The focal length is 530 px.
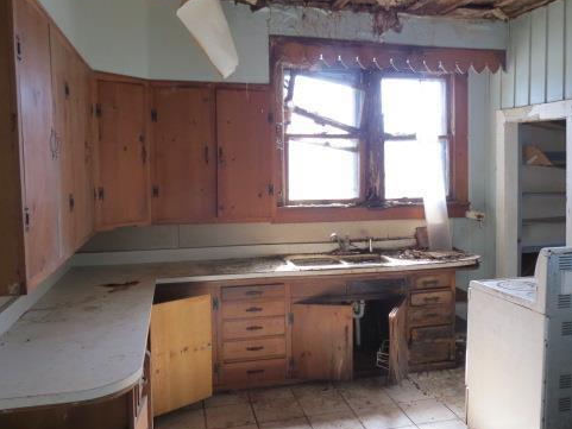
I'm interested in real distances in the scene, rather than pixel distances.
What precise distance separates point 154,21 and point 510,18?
2793 millimetres

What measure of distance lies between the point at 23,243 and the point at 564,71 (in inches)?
138

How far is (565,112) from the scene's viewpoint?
3551 millimetres

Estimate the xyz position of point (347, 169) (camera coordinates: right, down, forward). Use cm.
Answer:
(52, -38, 437)

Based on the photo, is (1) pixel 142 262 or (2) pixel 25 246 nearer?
(2) pixel 25 246

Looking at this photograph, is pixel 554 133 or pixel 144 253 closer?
pixel 144 253

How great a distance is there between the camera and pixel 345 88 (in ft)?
14.1

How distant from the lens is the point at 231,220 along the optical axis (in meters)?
3.99

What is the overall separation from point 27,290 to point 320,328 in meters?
2.28

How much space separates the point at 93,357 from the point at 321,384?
6.75 ft

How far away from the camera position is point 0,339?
7.48ft

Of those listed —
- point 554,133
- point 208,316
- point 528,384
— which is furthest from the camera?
point 554,133

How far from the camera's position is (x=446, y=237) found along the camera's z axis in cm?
427

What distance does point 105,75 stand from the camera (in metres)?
3.34

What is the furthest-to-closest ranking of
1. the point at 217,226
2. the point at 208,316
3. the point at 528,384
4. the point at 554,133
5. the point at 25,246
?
the point at 554,133
the point at 217,226
the point at 208,316
the point at 528,384
the point at 25,246

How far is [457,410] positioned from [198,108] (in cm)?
271

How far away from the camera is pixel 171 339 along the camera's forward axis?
3.27 m

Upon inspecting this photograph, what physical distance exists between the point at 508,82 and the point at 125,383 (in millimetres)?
3733

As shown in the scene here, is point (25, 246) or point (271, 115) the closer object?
point (25, 246)

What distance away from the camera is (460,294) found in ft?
14.8

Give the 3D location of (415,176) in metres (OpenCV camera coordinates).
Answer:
(1.10, -0.32, 4.42)

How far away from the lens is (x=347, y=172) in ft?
14.3

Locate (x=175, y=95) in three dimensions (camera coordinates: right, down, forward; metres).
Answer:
(-0.79, -0.86, 3.83)
